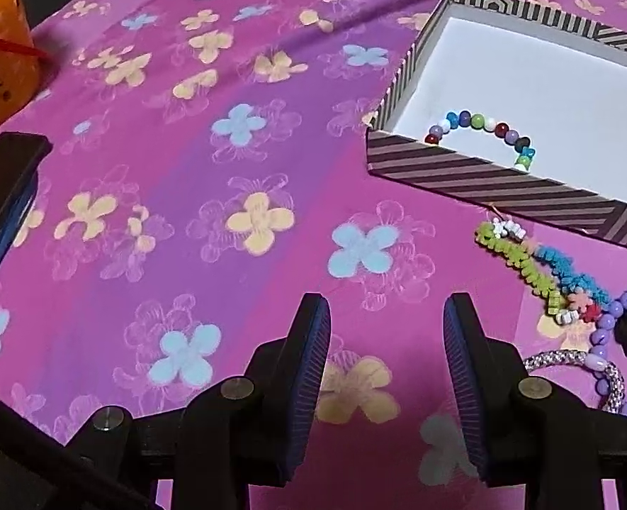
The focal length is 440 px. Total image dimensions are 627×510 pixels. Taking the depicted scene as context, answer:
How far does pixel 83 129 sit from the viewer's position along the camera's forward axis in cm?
31.0

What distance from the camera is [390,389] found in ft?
0.644

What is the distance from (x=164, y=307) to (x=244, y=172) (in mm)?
102

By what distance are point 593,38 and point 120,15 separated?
0.526 meters

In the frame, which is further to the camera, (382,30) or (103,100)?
(382,30)

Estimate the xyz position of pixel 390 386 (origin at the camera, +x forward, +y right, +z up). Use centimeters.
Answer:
(19.7, 3.4, -6.3)

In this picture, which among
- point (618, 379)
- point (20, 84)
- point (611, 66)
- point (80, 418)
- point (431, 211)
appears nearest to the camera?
point (618, 379)

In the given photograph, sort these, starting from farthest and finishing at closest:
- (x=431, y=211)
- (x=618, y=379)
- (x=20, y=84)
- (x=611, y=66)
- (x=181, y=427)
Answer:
(x=20, y=84)
(x=611, y=66)
(x=431, y=211)
(x=618, y=379)
(x=181, y=427)

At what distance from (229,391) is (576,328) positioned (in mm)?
190

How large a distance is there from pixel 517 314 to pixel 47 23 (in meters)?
0.635

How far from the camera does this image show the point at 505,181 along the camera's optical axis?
0.217 meters

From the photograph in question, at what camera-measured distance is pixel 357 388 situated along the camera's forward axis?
0.198 meters

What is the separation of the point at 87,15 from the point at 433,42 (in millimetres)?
441

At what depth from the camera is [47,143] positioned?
0.999 ft

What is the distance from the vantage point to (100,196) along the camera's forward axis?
0.278 m

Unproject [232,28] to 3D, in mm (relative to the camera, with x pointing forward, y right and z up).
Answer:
(354, -81, 201)

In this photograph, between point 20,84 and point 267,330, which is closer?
point 267,330

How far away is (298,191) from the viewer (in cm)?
26.3

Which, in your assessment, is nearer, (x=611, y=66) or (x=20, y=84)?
(x=611, y=66)

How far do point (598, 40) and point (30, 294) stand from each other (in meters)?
0.503

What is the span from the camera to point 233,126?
0.300m

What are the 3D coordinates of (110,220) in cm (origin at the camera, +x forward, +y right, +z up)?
(26.6, -13.5, 1.9)

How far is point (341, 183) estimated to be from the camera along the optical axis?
264 mm
